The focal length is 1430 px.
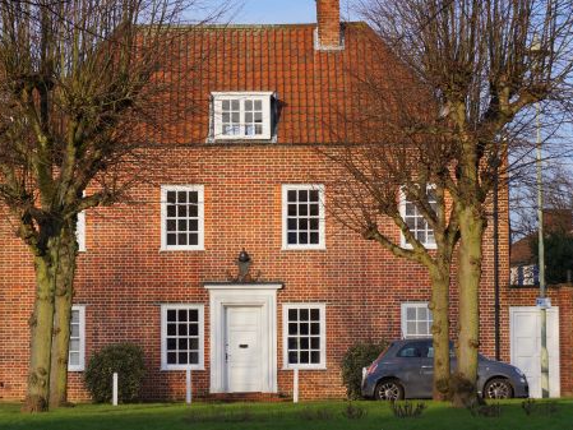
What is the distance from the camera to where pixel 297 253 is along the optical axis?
3548 cm

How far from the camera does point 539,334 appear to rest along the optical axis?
36.8 metres

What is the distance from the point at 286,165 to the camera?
35.5 m

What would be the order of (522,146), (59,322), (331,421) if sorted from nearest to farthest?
(331,421), (522,146), (59,322)

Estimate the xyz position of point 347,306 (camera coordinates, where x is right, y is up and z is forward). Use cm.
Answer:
(152, -229, 3550)

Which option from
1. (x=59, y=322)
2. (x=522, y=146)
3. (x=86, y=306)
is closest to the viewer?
(x=522, y=146)

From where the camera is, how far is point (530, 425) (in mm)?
18467

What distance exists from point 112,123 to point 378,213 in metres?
6.39

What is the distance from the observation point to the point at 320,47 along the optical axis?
3762 centimetres

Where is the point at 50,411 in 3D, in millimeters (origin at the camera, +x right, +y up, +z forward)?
(-4089, -3405, 24617)

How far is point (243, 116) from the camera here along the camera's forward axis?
3567 cm

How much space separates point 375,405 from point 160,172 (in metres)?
10.5

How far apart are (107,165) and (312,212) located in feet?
37.2

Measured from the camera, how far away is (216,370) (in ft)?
115

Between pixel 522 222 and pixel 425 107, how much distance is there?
92.3 ft

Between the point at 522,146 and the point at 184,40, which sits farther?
the point at 184,40

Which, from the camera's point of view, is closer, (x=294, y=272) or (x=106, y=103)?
(x=106, y=103)

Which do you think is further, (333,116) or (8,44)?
(333,116)

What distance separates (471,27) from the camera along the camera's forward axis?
22.7 metres

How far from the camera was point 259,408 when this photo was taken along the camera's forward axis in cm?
2417

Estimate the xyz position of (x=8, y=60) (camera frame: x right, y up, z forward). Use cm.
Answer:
(-448, 249, 2286)

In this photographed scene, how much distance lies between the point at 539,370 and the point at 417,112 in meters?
13.9

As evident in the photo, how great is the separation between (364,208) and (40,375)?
293 inches
